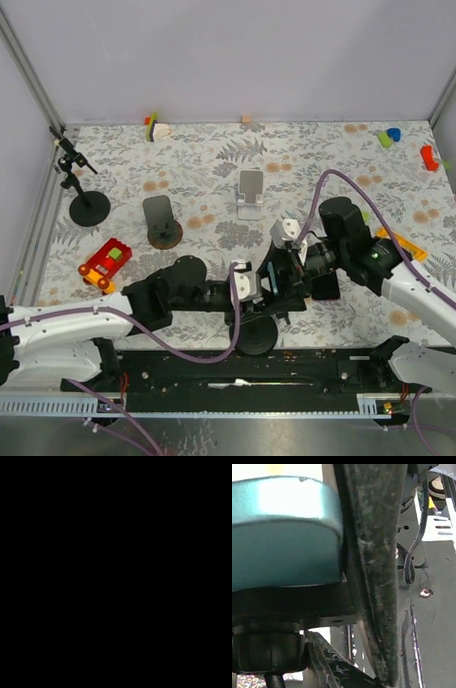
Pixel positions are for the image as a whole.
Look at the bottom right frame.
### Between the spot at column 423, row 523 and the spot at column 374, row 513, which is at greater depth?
the spot at column 423, row 523

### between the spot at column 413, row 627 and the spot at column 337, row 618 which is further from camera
the spot at column 413, row 627

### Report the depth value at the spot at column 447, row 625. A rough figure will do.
around 347 mm

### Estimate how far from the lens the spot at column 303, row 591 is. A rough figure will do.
around 101 mm

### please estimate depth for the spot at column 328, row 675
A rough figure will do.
around 90 mm

